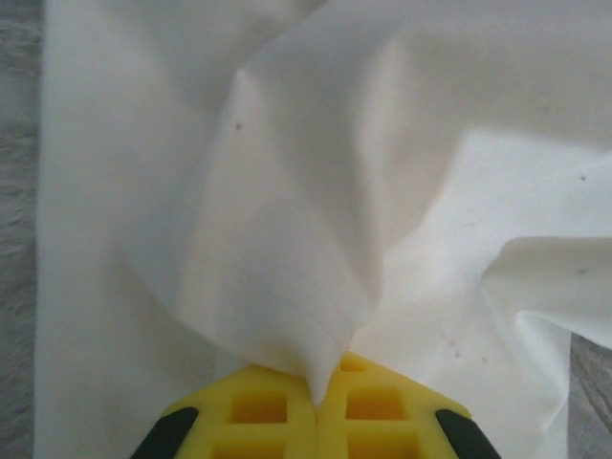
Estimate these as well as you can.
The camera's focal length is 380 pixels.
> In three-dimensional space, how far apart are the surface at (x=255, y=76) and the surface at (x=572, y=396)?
168 mm
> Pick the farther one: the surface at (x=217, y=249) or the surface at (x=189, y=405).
the surface at (x=217, y=249)
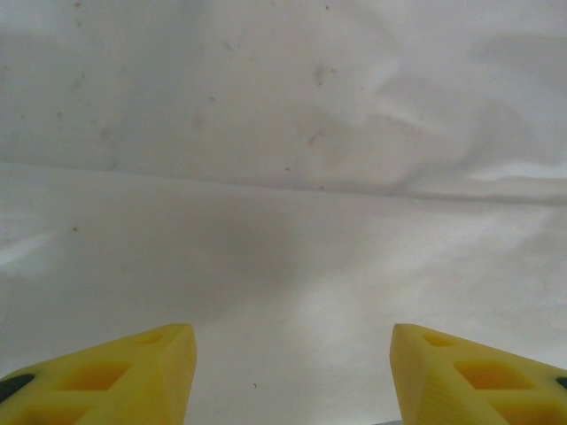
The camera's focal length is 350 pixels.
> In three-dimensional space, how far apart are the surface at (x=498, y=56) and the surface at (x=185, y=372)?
176 mm
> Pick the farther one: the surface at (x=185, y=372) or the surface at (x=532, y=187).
the surface at (x=532, y=187)
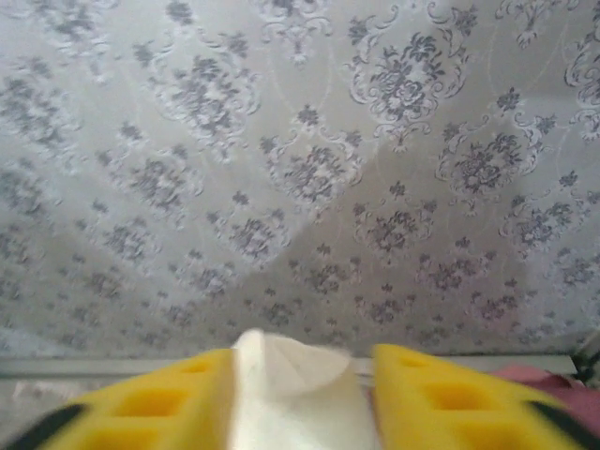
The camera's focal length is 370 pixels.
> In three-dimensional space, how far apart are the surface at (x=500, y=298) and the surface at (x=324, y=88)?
283 mm
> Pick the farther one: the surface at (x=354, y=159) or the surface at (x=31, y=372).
the surface at (x=31, y=372)
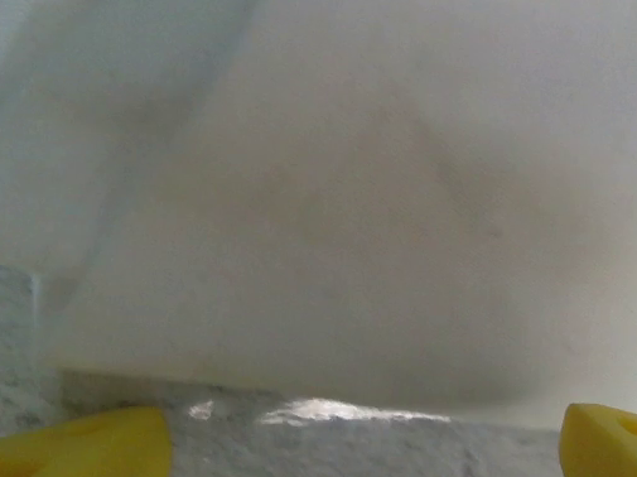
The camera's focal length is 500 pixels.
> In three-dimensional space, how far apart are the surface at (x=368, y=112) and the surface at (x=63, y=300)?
61 mm
